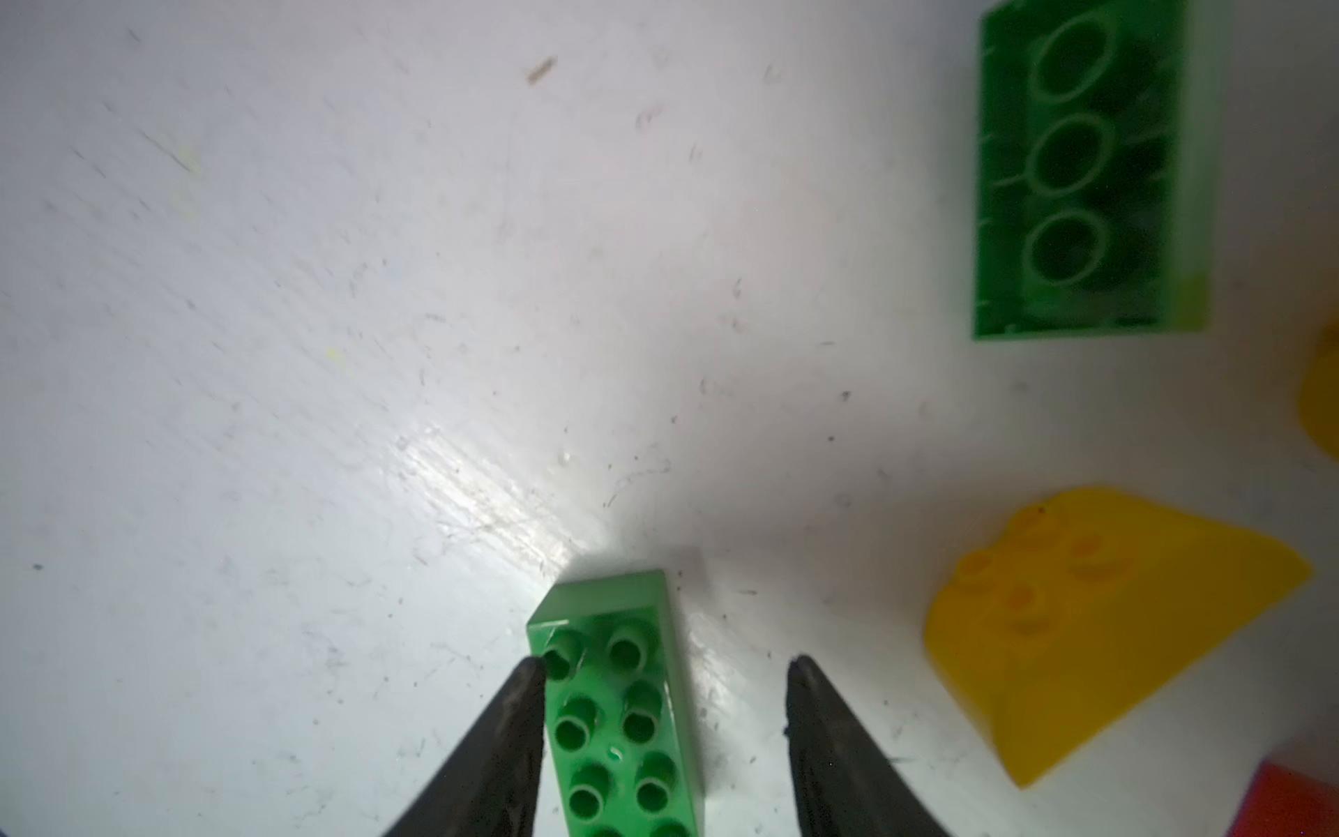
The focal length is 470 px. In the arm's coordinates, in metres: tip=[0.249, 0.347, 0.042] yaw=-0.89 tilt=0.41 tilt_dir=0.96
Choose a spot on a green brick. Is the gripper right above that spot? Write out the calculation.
Green brick: pixel (1099, 77)
Going straight down, the gripper lands at: (676, 643)
Offset right in the picture: about 0.076 m
Offset up in the picture: about 0.108 m
Picture right, in the arm's axes = (cos(yaw), sin(yaw)) = (cos(-0.89), sin(-0.89)) = (0.629, -0.777)
Picture up, in the arm's axes = (-sin(yaw), cos(yaw)) = (0.777, 0.629)
Move = offset right * picture right + offset up * picture up = 0.076 * (0.629, -0.777) + 0.108 * (0.777, 0.629) = (0.132, 0.009) m
Goal = tip + move = (0.249, 0.347) + (0.132, 0.009) = (0.381, 0.356) m
Length of the move = sqrt(0.132^2 + 0.009^2) = 0.132 m
Lined up (within 0.02 m)? 0.132 >= 0.02, so no
